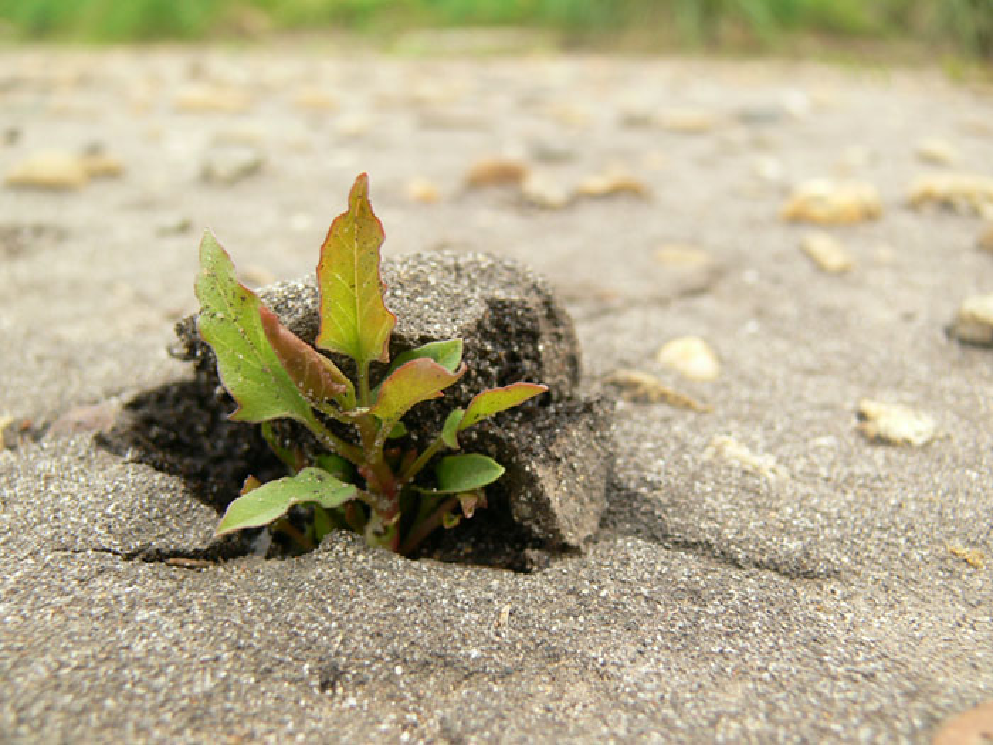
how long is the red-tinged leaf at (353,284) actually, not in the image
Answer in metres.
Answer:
0.024 m
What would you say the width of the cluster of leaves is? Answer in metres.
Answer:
0.050 m
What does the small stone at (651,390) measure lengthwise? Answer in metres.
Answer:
0.019 m
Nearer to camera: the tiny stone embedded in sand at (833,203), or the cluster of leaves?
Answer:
The cluster of leaves
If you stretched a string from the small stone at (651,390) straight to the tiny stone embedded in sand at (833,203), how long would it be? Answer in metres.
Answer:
0.116 m
